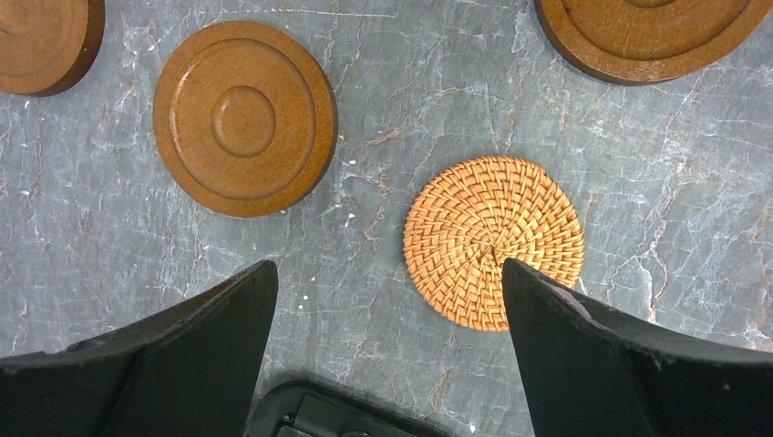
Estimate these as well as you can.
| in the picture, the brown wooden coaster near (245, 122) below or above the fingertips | Above |
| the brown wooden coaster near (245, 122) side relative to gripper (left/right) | Left |
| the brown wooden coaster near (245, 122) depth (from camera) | 22.8 centimeters |
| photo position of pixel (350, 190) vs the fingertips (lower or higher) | Higher |
